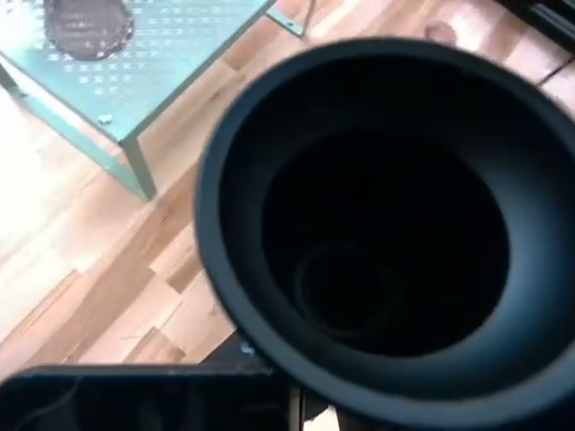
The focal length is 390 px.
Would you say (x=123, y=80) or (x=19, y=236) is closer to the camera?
(x=123, y=80)

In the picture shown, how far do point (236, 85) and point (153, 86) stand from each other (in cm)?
18.8

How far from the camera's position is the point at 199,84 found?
0.469 metres

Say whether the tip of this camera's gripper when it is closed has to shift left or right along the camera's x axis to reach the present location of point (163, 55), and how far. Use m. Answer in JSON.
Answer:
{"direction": "left", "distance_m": 0.108}

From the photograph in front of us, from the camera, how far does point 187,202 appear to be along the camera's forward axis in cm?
42.8

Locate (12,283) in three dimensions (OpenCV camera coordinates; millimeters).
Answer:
(-270, 66, 367)

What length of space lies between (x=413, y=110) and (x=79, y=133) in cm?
43.4

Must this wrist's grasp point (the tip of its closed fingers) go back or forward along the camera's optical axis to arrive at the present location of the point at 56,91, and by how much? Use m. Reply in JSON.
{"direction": "forward", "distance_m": 0.178}

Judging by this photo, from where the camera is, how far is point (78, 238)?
1.286 feet

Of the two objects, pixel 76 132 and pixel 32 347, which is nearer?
pixel 32 347

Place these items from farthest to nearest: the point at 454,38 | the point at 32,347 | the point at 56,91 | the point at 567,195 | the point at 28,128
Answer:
the point at 454,38 → the point at 28,128 → the point at 32,347 → the point at 56,91 → the point at 567,195

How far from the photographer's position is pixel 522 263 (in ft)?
0.226

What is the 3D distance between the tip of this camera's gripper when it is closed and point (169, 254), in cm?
32.8

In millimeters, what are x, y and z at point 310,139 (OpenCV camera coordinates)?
(5, -16, 80)

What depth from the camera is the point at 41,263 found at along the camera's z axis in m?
0.378

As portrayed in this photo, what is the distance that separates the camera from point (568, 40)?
1.996 ft

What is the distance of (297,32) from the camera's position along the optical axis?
20.43 inches

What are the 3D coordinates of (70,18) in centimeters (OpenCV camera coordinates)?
(-16.4, -14.8, 28.5)

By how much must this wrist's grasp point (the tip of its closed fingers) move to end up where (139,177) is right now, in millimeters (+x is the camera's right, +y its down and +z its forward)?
(-150, -57, 262)

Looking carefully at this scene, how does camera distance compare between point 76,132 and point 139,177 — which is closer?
point 139,177

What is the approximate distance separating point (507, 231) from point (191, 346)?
36.9 cm

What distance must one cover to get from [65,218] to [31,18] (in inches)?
7.42

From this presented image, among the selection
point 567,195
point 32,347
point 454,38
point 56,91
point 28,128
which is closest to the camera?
point 567,195

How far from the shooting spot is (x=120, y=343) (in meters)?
0.375

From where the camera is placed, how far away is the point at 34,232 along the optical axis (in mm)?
383

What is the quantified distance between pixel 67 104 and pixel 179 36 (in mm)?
107

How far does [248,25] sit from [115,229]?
24.3cm
